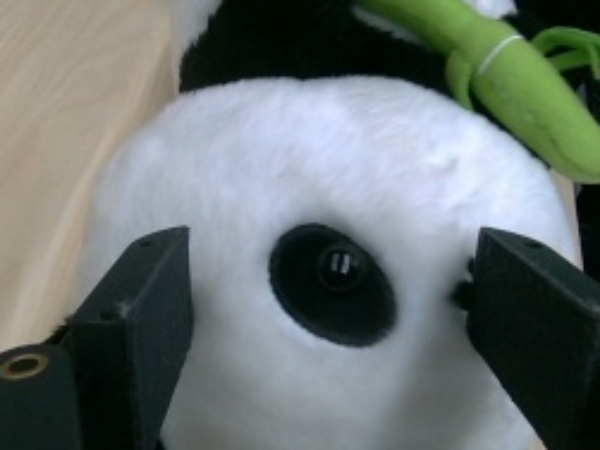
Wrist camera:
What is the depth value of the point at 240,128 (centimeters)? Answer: 11.9
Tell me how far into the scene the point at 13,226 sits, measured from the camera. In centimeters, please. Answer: 20.2
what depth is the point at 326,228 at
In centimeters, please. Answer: 11.1
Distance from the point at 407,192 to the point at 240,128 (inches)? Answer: 1.6
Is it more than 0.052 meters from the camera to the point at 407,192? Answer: Yes
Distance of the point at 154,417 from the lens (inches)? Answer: 2.9
